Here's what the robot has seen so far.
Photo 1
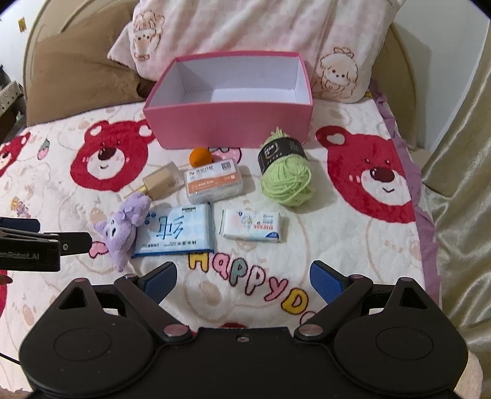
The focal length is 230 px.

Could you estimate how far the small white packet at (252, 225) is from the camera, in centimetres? About 30.9 centimeters.
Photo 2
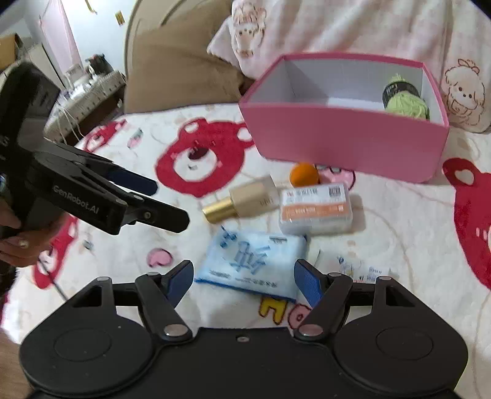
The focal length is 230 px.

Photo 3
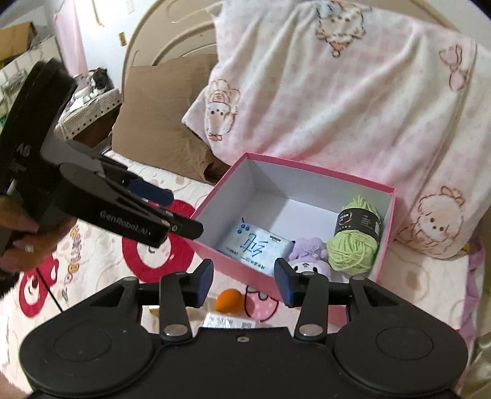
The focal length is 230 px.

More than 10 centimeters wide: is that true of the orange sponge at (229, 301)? Nope.
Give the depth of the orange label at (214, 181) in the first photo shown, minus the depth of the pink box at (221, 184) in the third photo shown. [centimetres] -6.7 centimeters.
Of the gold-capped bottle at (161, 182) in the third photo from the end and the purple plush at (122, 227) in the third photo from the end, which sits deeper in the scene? The gold-capped bottle.
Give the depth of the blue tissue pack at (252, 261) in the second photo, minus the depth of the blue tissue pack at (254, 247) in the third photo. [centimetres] -13.3 centimeters.
